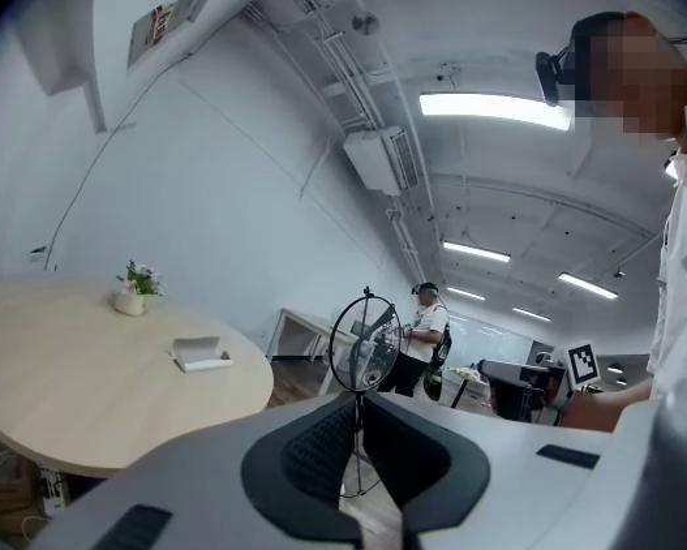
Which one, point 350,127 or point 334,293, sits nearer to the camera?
point 350,127

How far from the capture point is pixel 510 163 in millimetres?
1911

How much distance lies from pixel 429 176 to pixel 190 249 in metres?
3.277

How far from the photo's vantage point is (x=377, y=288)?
14.739ft

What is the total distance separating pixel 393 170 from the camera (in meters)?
2.456

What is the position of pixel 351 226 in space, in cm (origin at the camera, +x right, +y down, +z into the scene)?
(12.3, -80.2, 318.2)

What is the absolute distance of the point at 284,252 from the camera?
230.3 centimetres

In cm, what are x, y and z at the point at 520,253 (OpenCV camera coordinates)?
(417.5, -60.4, 366.4)

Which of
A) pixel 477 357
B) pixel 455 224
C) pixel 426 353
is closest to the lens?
pixel 426 353

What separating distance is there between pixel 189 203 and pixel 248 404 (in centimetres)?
169.3

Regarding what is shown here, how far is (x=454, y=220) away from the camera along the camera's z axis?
3.953m

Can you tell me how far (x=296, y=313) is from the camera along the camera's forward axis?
2444mm

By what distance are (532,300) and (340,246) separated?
6.423 metres

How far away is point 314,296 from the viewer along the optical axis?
9.480 ft

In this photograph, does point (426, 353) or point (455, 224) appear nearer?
point (426, 353)

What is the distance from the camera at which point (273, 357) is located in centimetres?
244.4

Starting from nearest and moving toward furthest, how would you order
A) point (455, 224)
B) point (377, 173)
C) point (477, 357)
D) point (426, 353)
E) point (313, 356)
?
point (426, 353) < point (377, 173) < point (313, 356) < point (455, 224) < point (477, 357)

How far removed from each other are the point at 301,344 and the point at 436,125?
3.557 m

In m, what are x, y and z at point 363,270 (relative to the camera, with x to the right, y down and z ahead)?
(0.379, -0.091, 3.810)

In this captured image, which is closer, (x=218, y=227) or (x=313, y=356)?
(x=218, y=227)

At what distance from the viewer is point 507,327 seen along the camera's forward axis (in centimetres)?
482.4

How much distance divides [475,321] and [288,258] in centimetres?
584.3

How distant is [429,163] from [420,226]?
1923 millimetres
